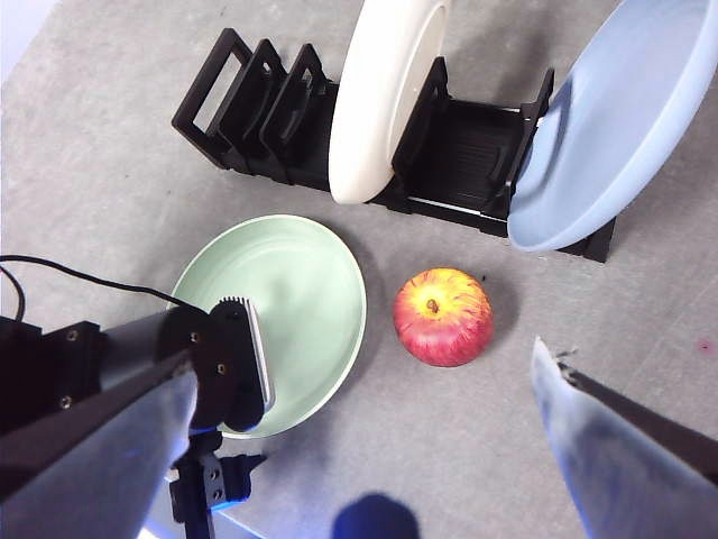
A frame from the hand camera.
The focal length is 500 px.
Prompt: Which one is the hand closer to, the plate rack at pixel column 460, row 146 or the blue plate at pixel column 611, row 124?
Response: blue plate

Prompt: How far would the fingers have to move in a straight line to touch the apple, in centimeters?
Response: 22.7

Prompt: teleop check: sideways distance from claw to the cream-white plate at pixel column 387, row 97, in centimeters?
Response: right 1.3

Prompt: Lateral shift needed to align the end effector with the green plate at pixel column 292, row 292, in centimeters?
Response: left 7.0

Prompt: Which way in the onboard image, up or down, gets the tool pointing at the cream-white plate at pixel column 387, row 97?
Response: up

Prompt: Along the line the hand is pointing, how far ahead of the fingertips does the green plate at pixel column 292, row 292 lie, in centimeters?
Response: 31.7

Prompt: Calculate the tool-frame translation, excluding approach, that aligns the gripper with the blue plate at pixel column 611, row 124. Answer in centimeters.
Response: right 16.8, then up 3.8

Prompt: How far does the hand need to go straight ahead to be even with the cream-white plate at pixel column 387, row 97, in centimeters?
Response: 21.7

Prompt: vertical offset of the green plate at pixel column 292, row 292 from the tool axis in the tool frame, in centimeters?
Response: down 12.0

